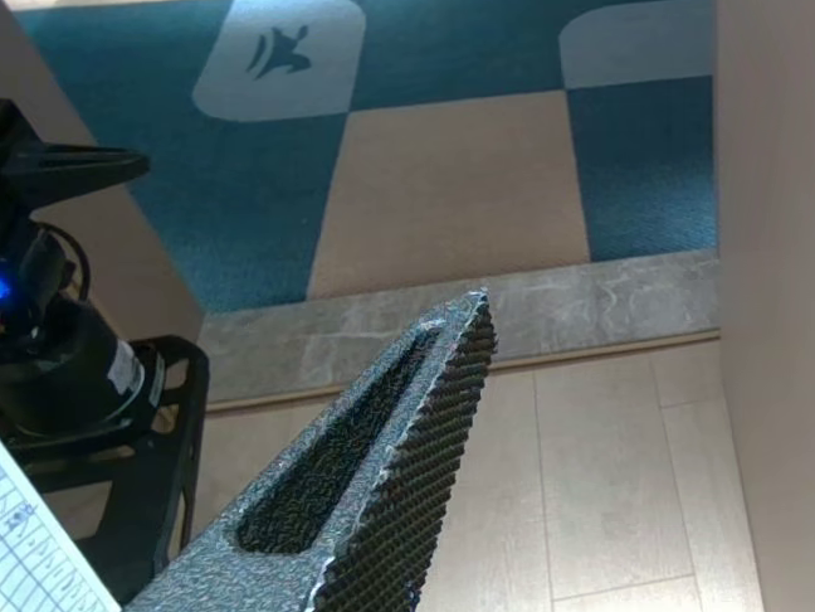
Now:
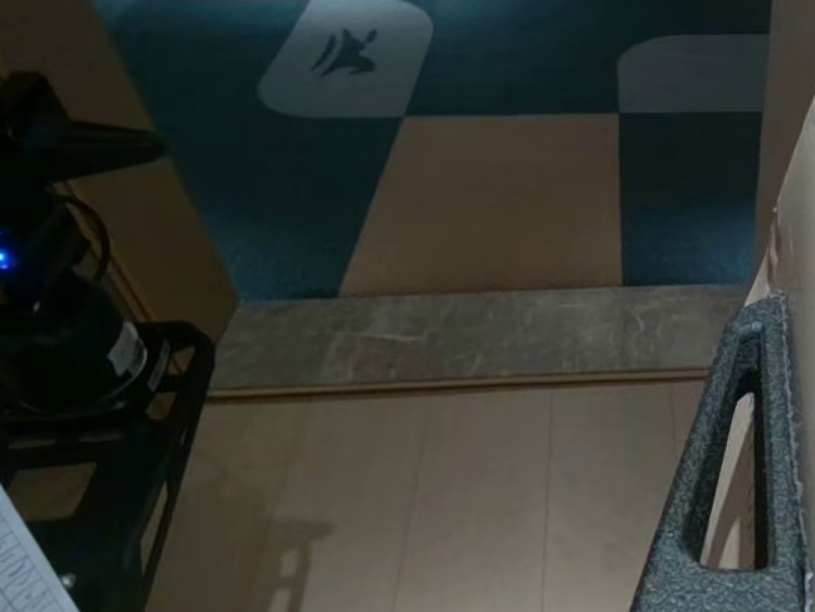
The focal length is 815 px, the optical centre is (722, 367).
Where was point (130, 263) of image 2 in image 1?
[93, 286]
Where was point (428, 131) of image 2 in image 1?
[375, 125]
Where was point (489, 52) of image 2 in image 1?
[427, 38]
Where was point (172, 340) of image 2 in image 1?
[165, 355]
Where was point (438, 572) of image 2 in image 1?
[443, 559]
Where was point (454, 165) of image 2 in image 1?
[406, 157]
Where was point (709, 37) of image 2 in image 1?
[648, 4]
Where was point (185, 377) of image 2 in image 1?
[184, 389]
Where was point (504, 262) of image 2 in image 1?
[470, 250]
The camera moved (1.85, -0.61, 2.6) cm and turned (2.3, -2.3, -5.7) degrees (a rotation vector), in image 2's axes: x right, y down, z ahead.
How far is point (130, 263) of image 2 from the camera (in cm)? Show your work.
Same point in image 1: (93, 286)
Lens distortion: small
With the camera's turn undone = (93, 286) rotated by (-2.3, 2.3, 5.7) degrees = (155, 262)
Disparity in x = 155 - 130 = 25 px
Pixels from centre = 155 - 722 = -567 px
Depth = (focal length * move right - pixels from centre * move ahead) / disparity = (815 * 1.85 - (-567) * 2.6) / 25 = (1507.75 - (-1474.2)) / 25 = 2981.95 / 25 = 119.3 cm
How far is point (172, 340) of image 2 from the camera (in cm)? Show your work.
Same point in image 1: (165, 355)
Lens distortion: small
With the camera's turn undone = (165, 355) rotated by (-2.3, 2.3, 5.7) degrees = (214, 335)
Disparity in x = 214 - 172 = 42 px
Pixels from centre = 214 - 722 = -508 px
Depth = (focal length * move right - pixels from centre * move ahead) / disparity = (815 * 1.85 - (-508) * 2.6) / 42 = (1507.75 - (-1320.8)) / 42 = 2828.55 / 42 = 67.3 cm
